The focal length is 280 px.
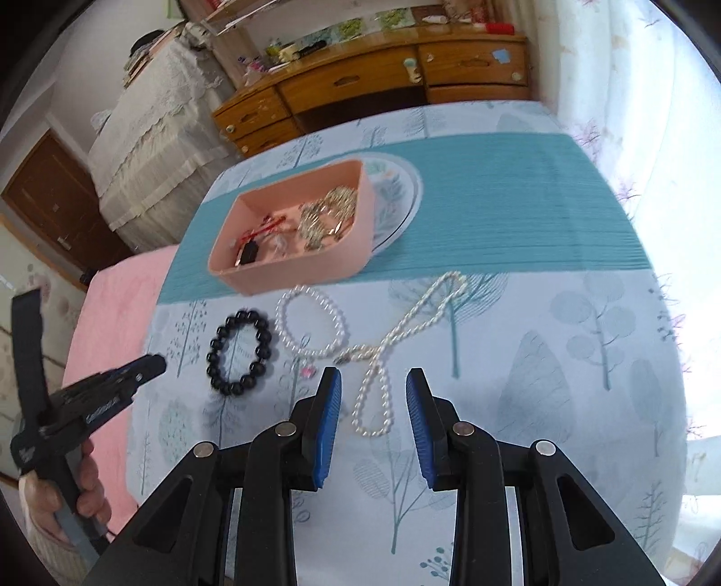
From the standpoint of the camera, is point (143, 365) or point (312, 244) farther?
point (312, 244)

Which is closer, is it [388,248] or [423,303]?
[423,303]

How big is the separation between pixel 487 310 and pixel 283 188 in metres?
0.268

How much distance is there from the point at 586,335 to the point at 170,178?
1595 millimetres

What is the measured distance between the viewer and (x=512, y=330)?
18.8 centimetres

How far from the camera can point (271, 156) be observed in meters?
0.446

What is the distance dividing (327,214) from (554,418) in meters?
0.299

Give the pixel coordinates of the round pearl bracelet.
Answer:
(312, 322)

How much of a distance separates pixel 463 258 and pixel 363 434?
164mm

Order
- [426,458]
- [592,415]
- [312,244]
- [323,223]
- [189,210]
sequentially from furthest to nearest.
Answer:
[189,210] → [323,223] → [312,244] → [592,415] → [426,458]

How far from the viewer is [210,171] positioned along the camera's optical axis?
3.186 ft

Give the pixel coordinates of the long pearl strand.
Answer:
(374,392)

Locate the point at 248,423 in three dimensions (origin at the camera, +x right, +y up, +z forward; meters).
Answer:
(-0.114, -0.103, 0.221)

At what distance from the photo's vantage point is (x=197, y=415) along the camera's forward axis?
0.243 m

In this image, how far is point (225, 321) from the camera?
286 mm

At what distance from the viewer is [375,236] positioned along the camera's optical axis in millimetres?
268

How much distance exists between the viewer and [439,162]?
0.963 ft

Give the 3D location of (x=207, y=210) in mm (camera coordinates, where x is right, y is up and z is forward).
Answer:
(-315, 191, 436)

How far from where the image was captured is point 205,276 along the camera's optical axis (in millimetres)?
340
